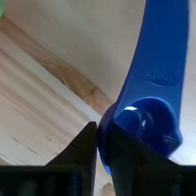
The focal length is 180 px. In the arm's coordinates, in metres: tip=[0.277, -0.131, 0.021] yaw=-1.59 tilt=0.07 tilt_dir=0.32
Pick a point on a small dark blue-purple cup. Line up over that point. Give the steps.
Small dark blue-purple cup: at (151, 108)
Where the gripper would land: (100, 111)
Gap right in the image ≈ 0.033 m
Gap up in the image ≈ 0.011 m
Image right, in the arm's axes = (cos(yaw), sin(yaw)) = (cos(-1.59), sin(-1.59)) = (-0.019, -1.000)
Image up, in the arm's axes = (-sin(yaw), cos(yaw)) = (1.000, -0.019)
Move = gap right · image right + gap up · image up = 0.033 · (-0.019, -1.000) + 0.011 · (1.000, -0.019) = (0.010, -0.033) m
Target = tip + move = (0.277, -0.131) + (0.010, -0.033) = (0.287, -0.164) m
Length of the move = √(0.010² + (-0.033)²) = 0.034 m
Lined up before the move (within 0.02 m)? 0.034 ≥ 0.02, so no
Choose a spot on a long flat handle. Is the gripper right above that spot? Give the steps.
Long flat handle: at (164, 49)
Where the gripper would land: (100, 111)
Gap right in the image ≈ 0.040 m
Gap up in the image ≈ 0.049 m
Image right, in the arm's axes = (cos(yaw), sin(yaw)) = (cos(-1.59), sin(-1.59)) = (-0.019, -1.000)
Image up, in the arm's axes = (-sin(yaw), cos(yaw)) = (1.000, -0.019)
Move = gap right · image right + gap up · image up = 0.040 · (-0.019, -1.000) + 0.049 · (1.000, -0.019) = (0.048, -0.041) m
Target = tip + move = (0.277, -0.131) + (0.048, -0.041) = (0.325, -0.172) m
Length of the move = √(0.048² + (-0.041)²) = 0.063 m
Lined up (within 0.02 m)? 0.063 ≥ 0.02, so no
